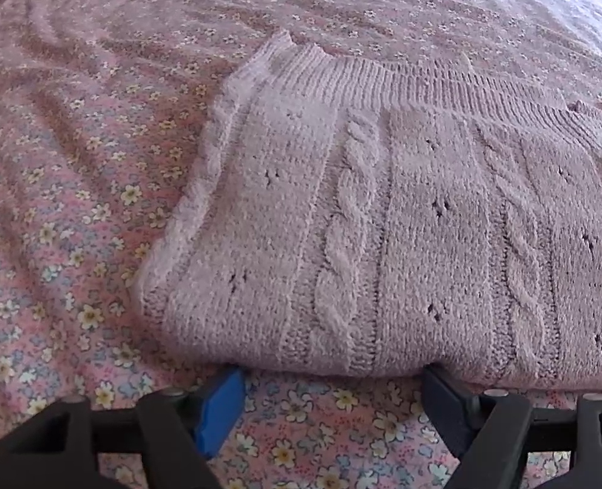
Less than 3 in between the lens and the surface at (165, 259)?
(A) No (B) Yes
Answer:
(A)
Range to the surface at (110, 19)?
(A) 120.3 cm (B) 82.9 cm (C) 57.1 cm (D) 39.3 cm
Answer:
(D)
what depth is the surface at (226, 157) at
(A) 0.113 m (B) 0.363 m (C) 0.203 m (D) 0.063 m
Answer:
(C)
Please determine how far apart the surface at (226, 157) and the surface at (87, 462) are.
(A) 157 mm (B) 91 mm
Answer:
(A)
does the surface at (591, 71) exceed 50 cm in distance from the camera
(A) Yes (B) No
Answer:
(B)
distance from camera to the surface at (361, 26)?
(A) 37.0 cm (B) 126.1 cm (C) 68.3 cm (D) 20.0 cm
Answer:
(A)
